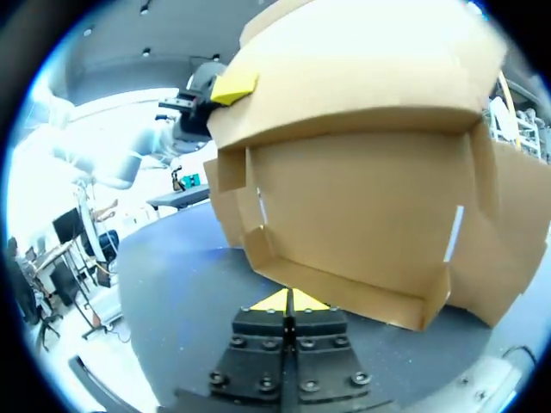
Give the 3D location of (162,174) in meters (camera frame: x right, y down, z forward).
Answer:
(-2.098, -0.778, 2.404)

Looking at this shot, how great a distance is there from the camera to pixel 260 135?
11.9 cm

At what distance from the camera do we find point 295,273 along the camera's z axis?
195mm

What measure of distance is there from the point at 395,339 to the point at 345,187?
0.124m

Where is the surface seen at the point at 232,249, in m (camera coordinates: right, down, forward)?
(-0.087, 0.046, 0.270)

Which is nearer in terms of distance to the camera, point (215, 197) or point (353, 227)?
point (353, 227)

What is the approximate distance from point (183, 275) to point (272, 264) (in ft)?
0.410

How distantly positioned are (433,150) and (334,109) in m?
0.067

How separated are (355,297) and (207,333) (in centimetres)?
13.6

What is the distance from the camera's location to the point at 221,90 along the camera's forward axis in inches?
4.49

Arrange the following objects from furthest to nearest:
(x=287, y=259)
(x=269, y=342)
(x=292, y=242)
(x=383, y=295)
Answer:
(x=287, y=259) > (x=292, y=242) > (x=383, y=295) > (x=269, y=342)

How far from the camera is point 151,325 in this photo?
4.75 inches

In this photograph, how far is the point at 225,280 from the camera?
194mm

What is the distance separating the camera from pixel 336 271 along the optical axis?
176mm

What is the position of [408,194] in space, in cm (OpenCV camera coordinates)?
(8.0, -1.8, 10.0)

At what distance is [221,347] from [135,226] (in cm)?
271.6

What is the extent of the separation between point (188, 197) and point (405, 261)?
4.350ft

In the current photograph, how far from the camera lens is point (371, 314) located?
4.82 inches

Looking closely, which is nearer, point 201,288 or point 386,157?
point 386,157

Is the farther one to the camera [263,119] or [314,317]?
[263,119]

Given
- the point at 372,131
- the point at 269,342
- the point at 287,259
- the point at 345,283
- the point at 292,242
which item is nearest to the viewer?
the point at 269,342

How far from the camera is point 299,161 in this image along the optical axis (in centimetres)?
15.0

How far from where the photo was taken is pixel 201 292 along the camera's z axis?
176 millimetres
